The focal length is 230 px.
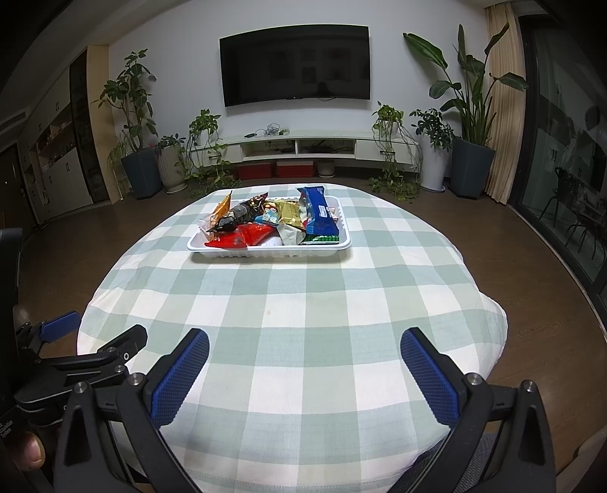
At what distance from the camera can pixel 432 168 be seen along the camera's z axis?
1774 millimetres

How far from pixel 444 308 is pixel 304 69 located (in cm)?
223.8

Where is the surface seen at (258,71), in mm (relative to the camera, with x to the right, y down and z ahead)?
(-424, -1762, 1584)

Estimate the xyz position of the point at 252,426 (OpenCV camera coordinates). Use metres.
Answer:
(-0.048, 0.155, 0.176)

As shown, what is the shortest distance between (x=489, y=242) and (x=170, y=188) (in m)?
2.873

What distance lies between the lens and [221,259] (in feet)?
1.243

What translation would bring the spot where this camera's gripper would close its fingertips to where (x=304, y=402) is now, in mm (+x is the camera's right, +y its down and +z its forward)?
(-1, 100, 68)

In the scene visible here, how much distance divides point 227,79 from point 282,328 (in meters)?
2.369

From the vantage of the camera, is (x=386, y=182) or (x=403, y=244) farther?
(x=386, y=182)

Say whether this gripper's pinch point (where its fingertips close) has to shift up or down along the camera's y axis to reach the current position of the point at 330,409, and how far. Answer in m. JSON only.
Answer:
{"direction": "down", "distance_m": 0.104}

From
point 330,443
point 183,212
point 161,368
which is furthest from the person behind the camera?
point 183,212

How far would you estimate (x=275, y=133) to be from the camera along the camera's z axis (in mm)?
1906

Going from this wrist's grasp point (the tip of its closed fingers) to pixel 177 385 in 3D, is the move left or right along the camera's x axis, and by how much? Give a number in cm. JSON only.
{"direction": "left", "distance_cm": 5.2}

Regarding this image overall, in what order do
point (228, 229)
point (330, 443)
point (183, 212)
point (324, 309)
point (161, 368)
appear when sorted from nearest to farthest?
point (161, 368), point (330, 443), point (324, 309), point (228, 229), point (183, 212)

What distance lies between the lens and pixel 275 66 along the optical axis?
1.552 m

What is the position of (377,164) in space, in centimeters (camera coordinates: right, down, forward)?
(68.6, -91.8, 196.3)

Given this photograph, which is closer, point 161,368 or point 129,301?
point 161,368

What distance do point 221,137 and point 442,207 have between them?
218.6 cm

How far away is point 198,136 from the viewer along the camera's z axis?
181.3 centimetres

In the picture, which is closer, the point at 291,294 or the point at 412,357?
the point at 412,357

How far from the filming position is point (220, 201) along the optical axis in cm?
58.1

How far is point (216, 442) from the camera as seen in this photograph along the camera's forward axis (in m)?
0.158

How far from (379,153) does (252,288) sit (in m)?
1.865

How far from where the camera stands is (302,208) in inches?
17.97

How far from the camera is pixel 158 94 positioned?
63.92 inches

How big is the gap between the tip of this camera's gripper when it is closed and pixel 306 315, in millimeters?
159

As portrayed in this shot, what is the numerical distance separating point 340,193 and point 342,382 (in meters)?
0.475
